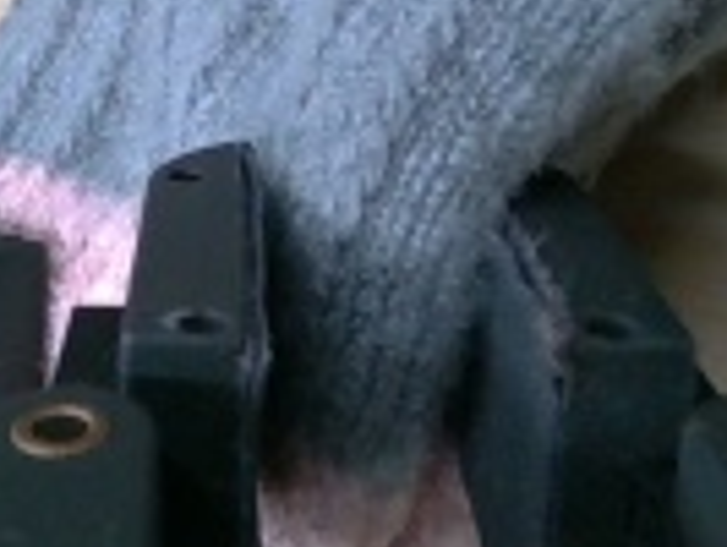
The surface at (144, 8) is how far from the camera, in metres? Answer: 0.128
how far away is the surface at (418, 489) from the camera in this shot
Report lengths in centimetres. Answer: 9.8
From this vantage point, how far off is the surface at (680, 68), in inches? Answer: 3.8
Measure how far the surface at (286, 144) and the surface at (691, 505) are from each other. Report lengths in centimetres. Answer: 4.6
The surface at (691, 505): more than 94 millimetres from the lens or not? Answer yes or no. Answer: no
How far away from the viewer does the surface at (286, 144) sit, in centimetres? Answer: 10.0
